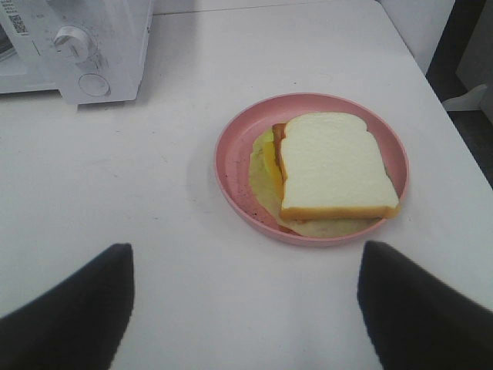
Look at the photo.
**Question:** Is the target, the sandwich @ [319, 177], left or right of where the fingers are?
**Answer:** Right

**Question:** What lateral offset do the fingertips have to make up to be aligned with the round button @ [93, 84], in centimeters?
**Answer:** Left 18.4 centimeters

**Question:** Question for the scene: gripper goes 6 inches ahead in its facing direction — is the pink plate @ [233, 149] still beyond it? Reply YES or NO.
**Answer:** YES

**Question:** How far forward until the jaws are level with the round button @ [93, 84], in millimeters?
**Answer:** About 397 millimeters

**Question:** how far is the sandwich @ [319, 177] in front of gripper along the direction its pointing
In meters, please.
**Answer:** About 0.247 meters

